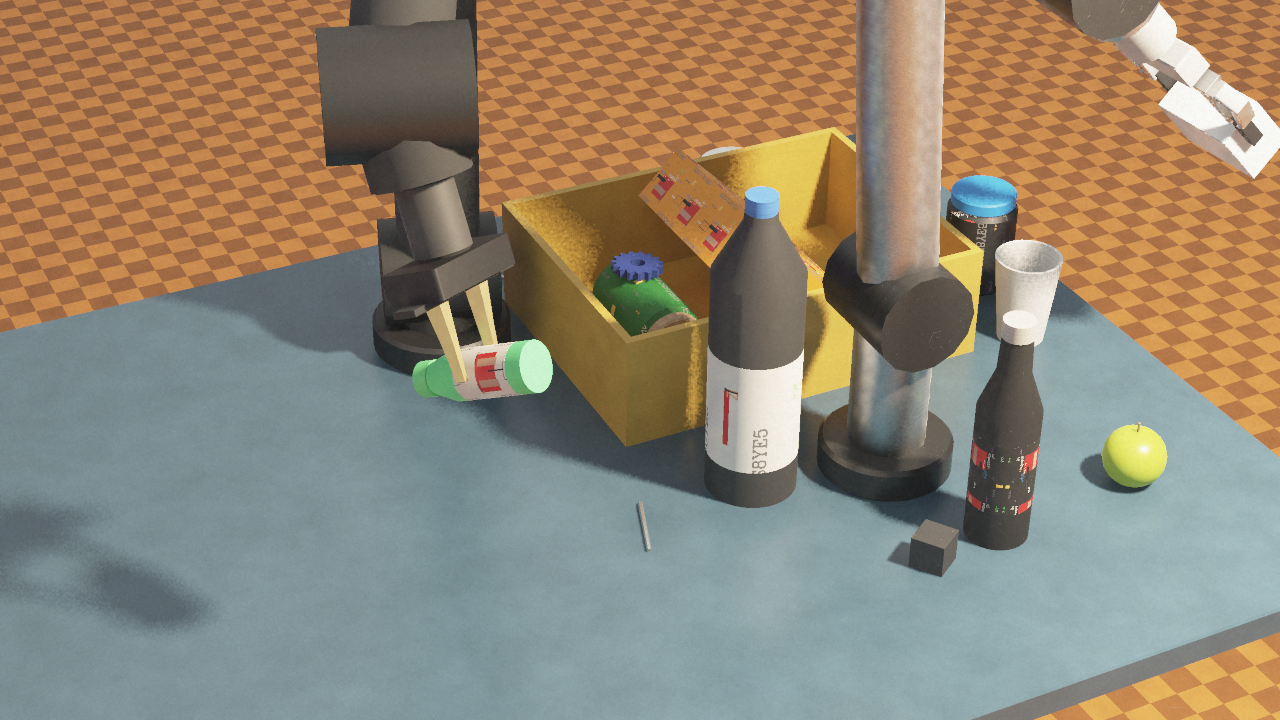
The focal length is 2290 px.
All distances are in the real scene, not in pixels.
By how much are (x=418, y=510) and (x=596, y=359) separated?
0.241 m

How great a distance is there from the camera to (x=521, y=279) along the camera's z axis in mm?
2385

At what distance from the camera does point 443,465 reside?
2.197 metres

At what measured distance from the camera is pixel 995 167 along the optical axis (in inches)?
162.34

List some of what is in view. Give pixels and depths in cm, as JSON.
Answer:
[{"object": "bottle", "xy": [1005, 443], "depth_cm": 202.8}]

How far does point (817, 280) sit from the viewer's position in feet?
7.601

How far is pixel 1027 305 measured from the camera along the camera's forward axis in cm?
234.4

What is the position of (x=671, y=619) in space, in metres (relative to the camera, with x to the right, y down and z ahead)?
(0.028, 0.228, 2.007)

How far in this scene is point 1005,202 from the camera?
2.408 metres

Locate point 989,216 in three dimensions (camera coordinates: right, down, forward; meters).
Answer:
(0.368, -0.151, 2.407)

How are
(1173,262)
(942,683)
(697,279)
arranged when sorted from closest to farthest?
1. (942,683)
2. (697,279)
3. (1173,262)

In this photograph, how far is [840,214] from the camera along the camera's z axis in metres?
2.549

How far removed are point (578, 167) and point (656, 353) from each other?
77.27 inches

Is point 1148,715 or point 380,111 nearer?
point 380,111

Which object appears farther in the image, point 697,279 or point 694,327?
point 697,279

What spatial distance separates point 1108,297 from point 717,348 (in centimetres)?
182.4

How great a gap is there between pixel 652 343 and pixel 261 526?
40.4cm

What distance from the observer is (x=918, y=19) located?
74.78 inches
